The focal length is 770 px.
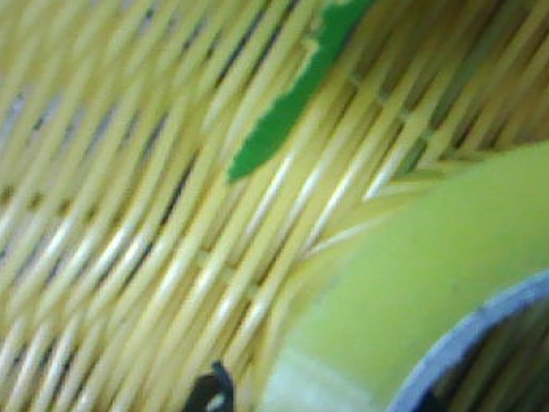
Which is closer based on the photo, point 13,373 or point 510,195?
point 510,195

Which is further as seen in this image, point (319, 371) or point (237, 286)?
point (237, 286)

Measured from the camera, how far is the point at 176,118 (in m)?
0.134

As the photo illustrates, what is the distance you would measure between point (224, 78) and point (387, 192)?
3.5 centimetres

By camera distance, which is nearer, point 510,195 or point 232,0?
point 510,195

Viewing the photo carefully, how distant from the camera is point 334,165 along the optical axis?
140 mm

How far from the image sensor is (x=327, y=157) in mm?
140

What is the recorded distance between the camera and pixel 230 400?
0.107 m

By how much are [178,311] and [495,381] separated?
0.199 ft

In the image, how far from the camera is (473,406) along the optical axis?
0.145m

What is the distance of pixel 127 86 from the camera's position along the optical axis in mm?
129

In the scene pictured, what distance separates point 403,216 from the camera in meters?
0.086

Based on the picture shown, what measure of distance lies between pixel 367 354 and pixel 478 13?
0.257 ft

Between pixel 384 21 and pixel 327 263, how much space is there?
51 millimetres

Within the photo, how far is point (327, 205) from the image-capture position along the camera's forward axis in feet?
0.459

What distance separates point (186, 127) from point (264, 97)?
0.58 inches

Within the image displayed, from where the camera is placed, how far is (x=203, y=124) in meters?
0.136

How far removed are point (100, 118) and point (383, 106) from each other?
5.0cm

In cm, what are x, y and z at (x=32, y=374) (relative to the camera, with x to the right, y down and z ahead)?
(-4.2, 2.9, 13.6)

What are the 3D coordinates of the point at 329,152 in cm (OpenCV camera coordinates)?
(1.0, -1.0, 14.0)

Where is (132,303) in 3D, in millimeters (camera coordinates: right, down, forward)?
(-25, 17, 138)
